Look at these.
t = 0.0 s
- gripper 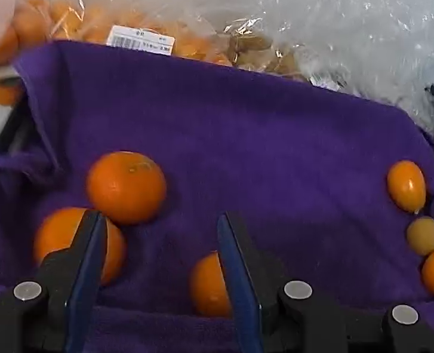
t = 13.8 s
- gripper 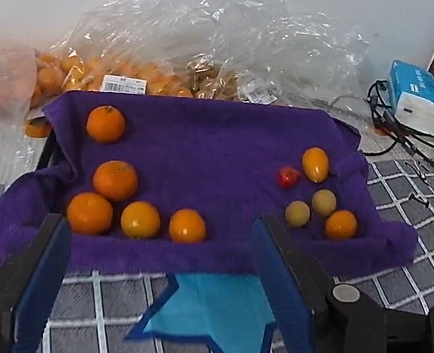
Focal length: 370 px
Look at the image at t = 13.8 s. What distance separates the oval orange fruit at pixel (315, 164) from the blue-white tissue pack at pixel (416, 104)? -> They're about 10.4 in apart.
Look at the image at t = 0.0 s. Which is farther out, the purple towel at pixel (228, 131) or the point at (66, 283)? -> I'd go with the purple towel at pixel (228, 131).
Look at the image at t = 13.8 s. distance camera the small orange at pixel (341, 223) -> Somewhere near 13.3 in.
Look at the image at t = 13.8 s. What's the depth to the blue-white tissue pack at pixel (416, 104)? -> Roughly 20.5 in from the viewpoint.
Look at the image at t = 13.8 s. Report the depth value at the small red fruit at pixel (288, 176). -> I'd estimate 15.3 in.
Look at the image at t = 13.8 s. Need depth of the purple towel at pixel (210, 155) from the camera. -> Its depth is about 16.2 in.
